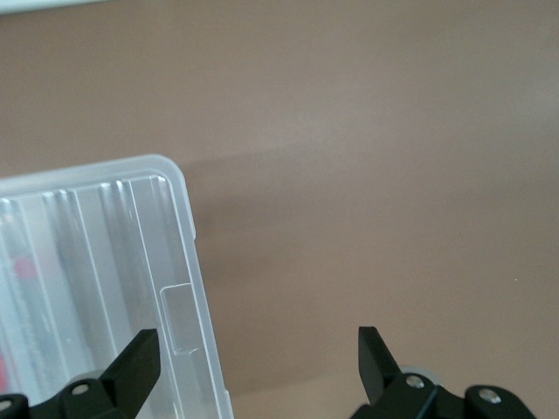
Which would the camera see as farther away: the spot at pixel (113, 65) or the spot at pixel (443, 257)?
Looks like the spot at pixel (443, 257).
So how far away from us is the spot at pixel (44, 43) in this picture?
Looks like 20.4 inches.
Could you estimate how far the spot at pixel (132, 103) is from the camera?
That's 21.1 inches.
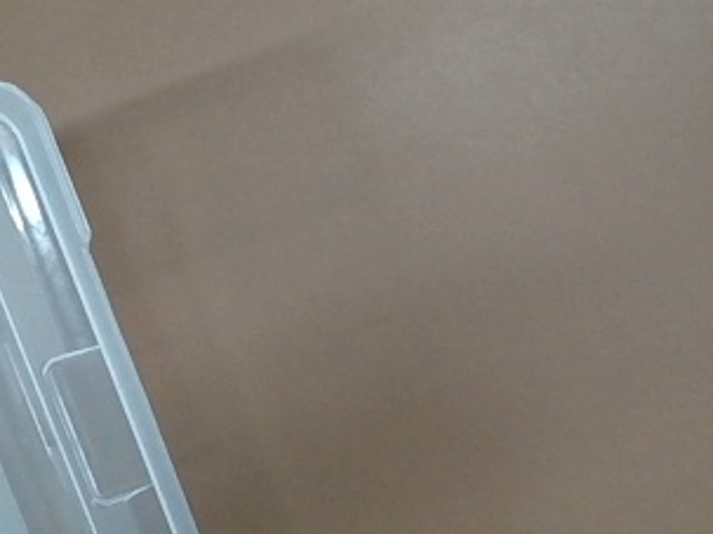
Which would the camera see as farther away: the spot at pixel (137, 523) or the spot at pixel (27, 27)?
Looks like the spot at pixel (27, 27).
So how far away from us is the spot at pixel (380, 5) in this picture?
Looks like 24.9 inches.
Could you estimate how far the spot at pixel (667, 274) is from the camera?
That's 25.1 inches.
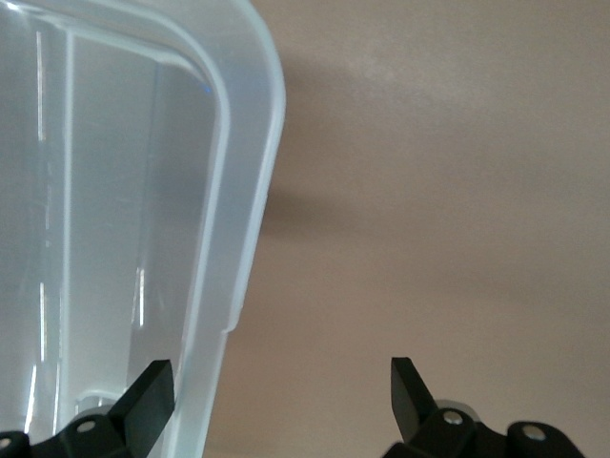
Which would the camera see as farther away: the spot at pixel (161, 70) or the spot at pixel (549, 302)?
Looks like the spot at pixel (549, 302).
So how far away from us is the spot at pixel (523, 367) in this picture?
Looks like 14.6 inches.
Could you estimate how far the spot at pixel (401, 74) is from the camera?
That's 10.4 inches.
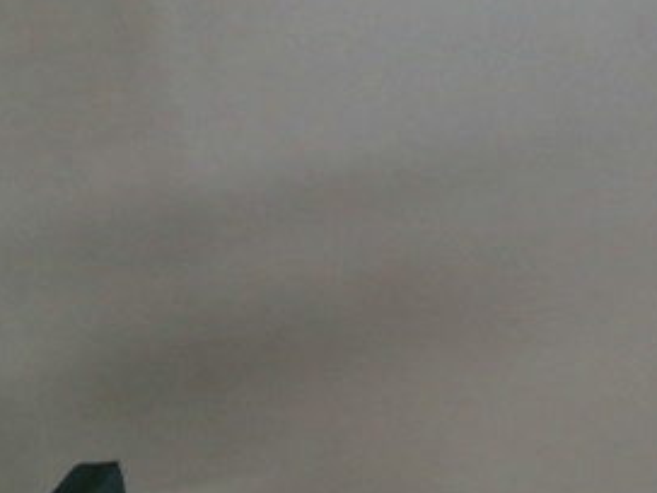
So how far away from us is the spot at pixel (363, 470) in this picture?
Looks like 27.4 inches.
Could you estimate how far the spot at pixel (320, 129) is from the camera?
That's 25.2 inches.
